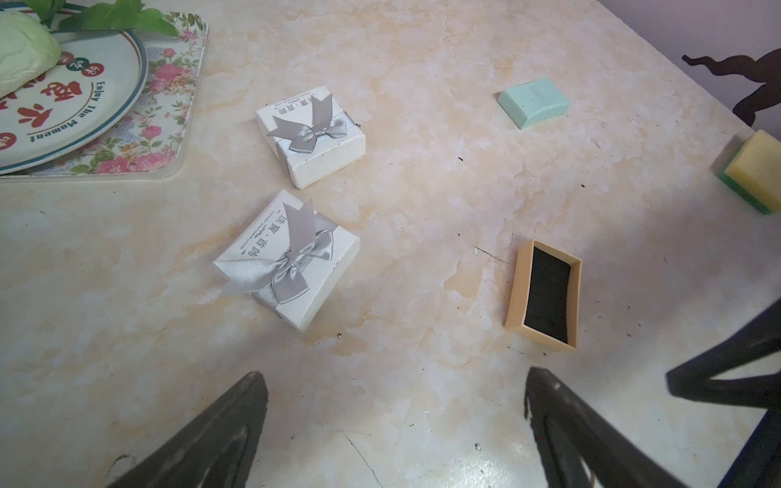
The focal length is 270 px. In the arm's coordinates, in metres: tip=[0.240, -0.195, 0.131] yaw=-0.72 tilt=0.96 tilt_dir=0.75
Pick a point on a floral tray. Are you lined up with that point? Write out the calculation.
Floral tray: pixel (186, 105)
Spot straight below the gripper: (371, 388)
Offset right in the image ~ -0.198 m
Offset up in the image ~ 0.240 m
Image right, in the arm's axes = (cos(yaw), sin(yaw)) = (cos(-0.72), sin(-0.72)) = (0.752, -0.659)
Image up, in the arm's axes = (-sin(yaw), cos(yaw)) = (0.659, 0.752)
Move = offset right * image right + offset up * image up = -0.198 * (0.752, -0.659) + 0.240 * (0.659, 0.752) = (0.009, 0.311) m
Target = tip + move = (0.240, -0.195) + (0.009, 0.311) = (0.249, 0.116) m
Length of the move = sqrt(0.009**2 + 0.311**2) = 0.311 m
Lined up (within 0.02 m)? 0.311 >= 0.02, so no
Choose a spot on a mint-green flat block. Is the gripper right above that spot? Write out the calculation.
Mint-green flat block: pixel (534, 102)
Spot straight below the gripper: (371, 388)
Offset right in the image ~ 0.193 m
Offset up in the image ~ 0.294 m
Image right, in the arm's axes = (cos(yaw), sin(yaw)) = (cos(-0.72), sin(-0.72)) = (0.752, -0.659)
Image up, in the arm's axes = (-sin(yaw), cos(yaw)) = (0.659, 0.752)
Move = offset right * image right + offset up * image up = 0.193 * (0.752, -0.659) + 0.294 * (0.659, 0.752) = (0.339, 0.094) m
Target = tip + move = (0.240, -0.195) + (0.339, 0.094) = (0.579, -0.101) m
Length of the move = sqrt(0.339**2 + 0.094**2) = 0.352 m
Lined up (within 0.02 m)? 0.352 >= 0.02, so no
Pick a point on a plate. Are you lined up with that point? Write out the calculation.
Plate: pixel (109, 55)
Spot straight below the gripper: (371, 388)
Offset right in the image ~ -0.274 m
Offset up in the image ~ 0.278 m
Image right, in the arm's axes = (cos(yaw), sin(yaw)) = (cos(-0.72), sin(-0.72)) = (0.752, -0.659)
Image up, in the arm's axes = (-sin(yaw), cos(yaw)) = (0.659, 0.752)
Move = offset right * image right + offset up * image up = -0.274 * (0.752, -0.659) + 0.278 * (0.659, 0.752) = (-0.023, 0.390) m
Target = tip + move = (0.240, -0.195) + (-0.023, 0.390) = (0.217, 0.195) m
Length of the move = sqrt((-0.023)**2 + 0.390**2) = 0.391 m
Lined up (within 0.02 m)? 0.391 >= 0.02, so no
